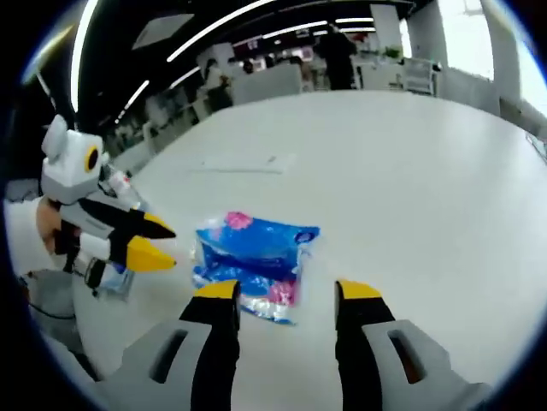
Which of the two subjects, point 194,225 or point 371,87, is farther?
point 371,87

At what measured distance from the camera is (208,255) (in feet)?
0.631

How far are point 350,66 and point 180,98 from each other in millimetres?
3979

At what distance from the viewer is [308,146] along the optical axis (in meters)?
0.339

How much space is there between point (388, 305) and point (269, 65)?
3.667m

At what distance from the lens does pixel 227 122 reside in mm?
663

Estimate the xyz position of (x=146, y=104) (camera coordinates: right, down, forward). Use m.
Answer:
(-3.573, -2.536, 3.223)

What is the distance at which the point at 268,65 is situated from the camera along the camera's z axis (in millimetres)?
2688

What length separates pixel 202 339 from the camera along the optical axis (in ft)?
0.158

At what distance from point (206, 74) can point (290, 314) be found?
3844mm

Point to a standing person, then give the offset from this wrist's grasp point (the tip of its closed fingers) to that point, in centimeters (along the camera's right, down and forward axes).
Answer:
(338, 56), offset (71.8, -197.0, 162.1)

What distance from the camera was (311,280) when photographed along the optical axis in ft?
0.525

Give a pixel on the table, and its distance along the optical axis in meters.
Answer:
(410, 171), 0.222 meters

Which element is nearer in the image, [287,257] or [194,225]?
[287,257]

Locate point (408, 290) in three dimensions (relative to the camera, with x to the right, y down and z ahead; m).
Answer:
(0.114, 0.082, 0.121)

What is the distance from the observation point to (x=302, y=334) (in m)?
0.124

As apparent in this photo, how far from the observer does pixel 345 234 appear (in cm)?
18.6

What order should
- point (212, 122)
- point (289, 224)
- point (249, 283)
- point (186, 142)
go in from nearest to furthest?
point (249, 283) < point (289, 224) < point (186, 142) < point (212, 122)

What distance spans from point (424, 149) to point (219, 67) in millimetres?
3848
